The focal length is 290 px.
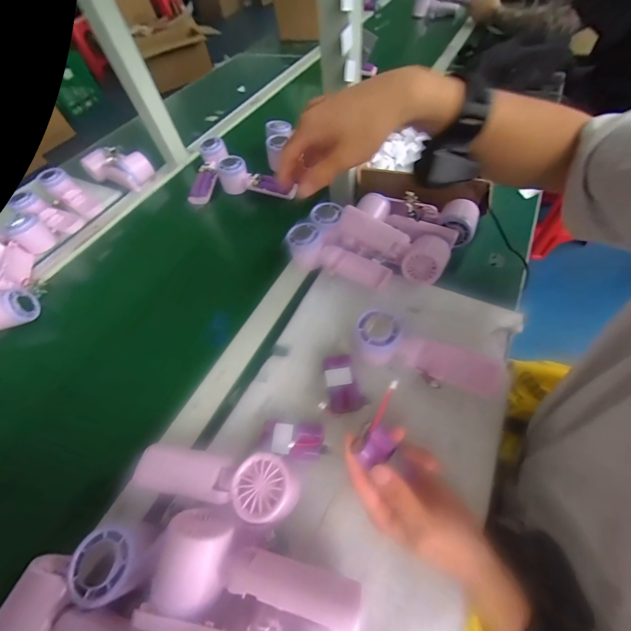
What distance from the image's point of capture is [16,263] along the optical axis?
51.2 centimetres

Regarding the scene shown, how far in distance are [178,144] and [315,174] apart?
545 mm

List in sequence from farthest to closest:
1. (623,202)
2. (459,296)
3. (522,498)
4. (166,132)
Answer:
(166,132), (459,296), (522,498), (623,202)

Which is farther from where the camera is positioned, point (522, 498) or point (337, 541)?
point (522, 498)

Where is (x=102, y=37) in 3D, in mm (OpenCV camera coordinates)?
(-369, -481, 496)

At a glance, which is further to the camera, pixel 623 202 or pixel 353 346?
pixel 353 346

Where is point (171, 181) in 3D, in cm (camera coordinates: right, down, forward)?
(-34.0, -31.8, 67.7)

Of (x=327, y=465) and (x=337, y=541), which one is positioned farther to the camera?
(x=327, y=465)

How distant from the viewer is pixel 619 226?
0.816 feet

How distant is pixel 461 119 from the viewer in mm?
255

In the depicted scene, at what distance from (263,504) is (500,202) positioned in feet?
1.765

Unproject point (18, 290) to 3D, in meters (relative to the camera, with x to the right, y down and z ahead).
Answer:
(-0.482, -0.041, 0.463)

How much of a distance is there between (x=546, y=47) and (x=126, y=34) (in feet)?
3.311

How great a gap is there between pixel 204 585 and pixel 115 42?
0.780 metres

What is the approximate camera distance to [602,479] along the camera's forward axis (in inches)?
8.95

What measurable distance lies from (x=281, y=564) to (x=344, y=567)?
6.6 cm

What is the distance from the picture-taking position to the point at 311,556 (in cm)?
26.2

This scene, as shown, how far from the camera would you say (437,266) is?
15.24 inches

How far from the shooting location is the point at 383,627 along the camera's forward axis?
0.790ft

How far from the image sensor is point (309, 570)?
232 millimetres

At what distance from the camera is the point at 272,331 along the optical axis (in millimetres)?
400

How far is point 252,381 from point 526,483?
0.332 metres

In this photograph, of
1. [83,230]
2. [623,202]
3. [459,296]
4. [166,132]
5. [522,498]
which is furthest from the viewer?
[166,132]
